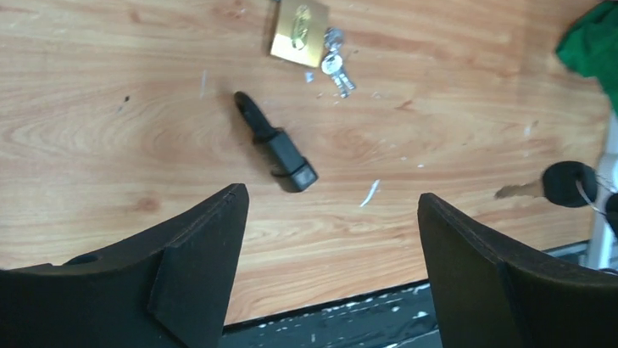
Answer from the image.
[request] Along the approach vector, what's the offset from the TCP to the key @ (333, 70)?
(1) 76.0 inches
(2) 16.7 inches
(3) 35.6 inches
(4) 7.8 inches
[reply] (4) 7.8 inches
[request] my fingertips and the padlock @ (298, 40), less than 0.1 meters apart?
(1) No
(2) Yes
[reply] (1) No
